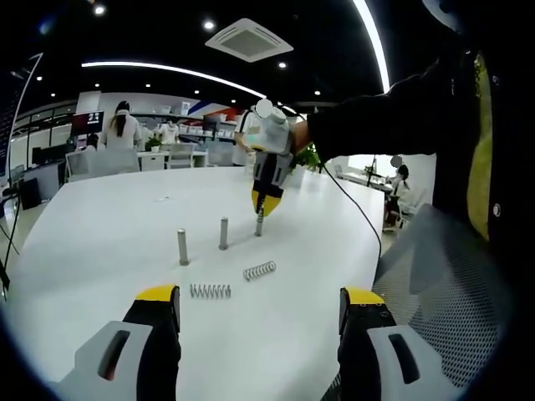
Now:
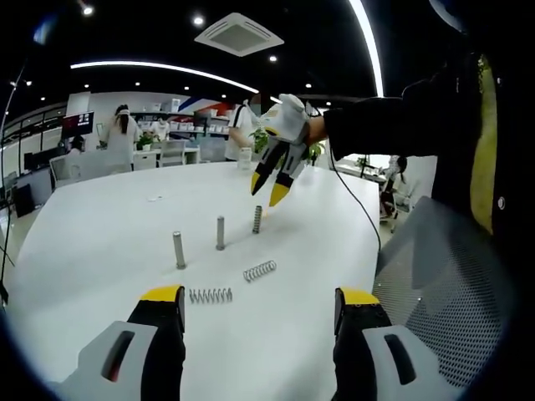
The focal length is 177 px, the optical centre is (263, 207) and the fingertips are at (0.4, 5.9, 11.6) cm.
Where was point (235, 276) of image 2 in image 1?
[235, 275]
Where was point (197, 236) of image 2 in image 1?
[201, 234]
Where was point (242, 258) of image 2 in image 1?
[243, 258]
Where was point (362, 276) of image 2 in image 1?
[362, 280]
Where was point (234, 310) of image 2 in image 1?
[234, 307]
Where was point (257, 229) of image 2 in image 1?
[259, 232]
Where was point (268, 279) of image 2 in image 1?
[268, 279]
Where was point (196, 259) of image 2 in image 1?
[199, 257]
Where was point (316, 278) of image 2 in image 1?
[315, 280]
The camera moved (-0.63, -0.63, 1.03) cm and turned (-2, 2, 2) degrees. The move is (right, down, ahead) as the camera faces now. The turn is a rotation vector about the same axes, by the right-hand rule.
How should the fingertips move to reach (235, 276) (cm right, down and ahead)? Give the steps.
Same point in image 1: (235, 275)
Lens distortion: small
Corrected for the turn = (235, 275) rotated by (2, -2, -2) degrees = (231, 269)
Shift in y = 269 - 276 = -7 px, too small to triangulate
Estimated depth ~ 23.6 cm
Right of the camera ~ -4.0 cm
Down from the camera ~ 9.8 cm
Offset = (right, down, depth) - fingertips = (-4.0, 9.8, 23.6) - (0.4, 5.9, 11.6) = (-4.4, 3.9, 12.0) cm
Is that point where the fingertips would close? no
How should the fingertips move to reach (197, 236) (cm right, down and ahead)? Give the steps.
Same point in image 1: (201, 234)
Lens distortion: small
Corrected for the turn = (201, 234) rotated by (2, -2, -2) degrees = (195, 230)
Shift in y = 230 - 236 = -6 px, too small to triangulate
Estimated depth ~ 32.2 cm
Right of the camera ~ -12.7 cm
Down from the camera ~ 5.6 cm
Offset = (right, down, depth) - fingertips = (-12.7, 5.6, 32.2) - (0.4, 5.9, 11.6) = (-13.1, -0.3, 20.6) cm
Is that point where the fingertips would close? no
